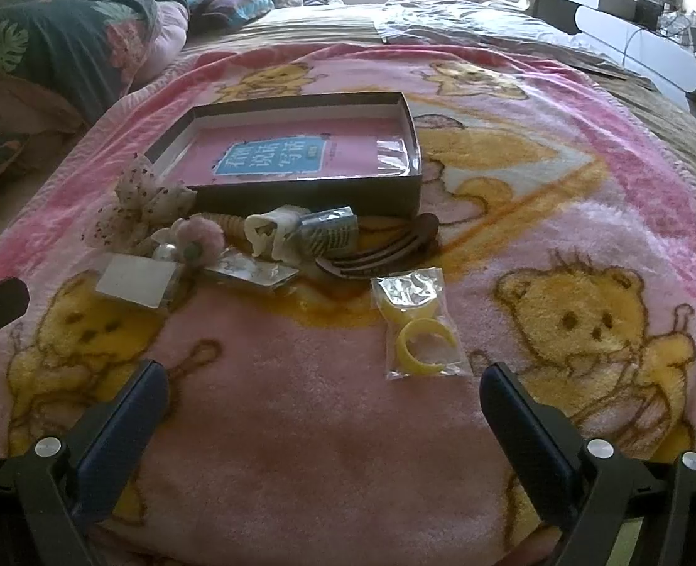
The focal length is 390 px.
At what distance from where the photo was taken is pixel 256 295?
0.269 meters

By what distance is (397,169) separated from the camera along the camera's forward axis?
387mm

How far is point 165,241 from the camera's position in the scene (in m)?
0.286

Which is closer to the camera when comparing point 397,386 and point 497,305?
point 397,386

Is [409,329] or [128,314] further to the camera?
[128,314]

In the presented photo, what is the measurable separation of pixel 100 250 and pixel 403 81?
1.777 feet

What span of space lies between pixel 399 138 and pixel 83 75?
0.543 metres

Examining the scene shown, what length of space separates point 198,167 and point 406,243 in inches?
10.93

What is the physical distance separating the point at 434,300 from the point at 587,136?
1.374 ft

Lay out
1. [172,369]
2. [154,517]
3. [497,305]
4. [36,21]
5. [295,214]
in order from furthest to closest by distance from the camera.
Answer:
1. [36,21]
2. [295,214]
3. [497,305]
4. [172,369]
5. [154,517]

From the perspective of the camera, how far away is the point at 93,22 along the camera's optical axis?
46.4 centimetres

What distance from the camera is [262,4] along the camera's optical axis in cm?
132.0

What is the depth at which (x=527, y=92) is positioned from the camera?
56.1cm

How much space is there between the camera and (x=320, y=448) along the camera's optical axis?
200 mm

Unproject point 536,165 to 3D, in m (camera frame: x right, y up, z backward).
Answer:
(0.219, 0.131, -0.393)

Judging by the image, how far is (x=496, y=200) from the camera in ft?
1.151

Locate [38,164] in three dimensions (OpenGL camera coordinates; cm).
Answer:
(-58.6, 21.7, -53.0)
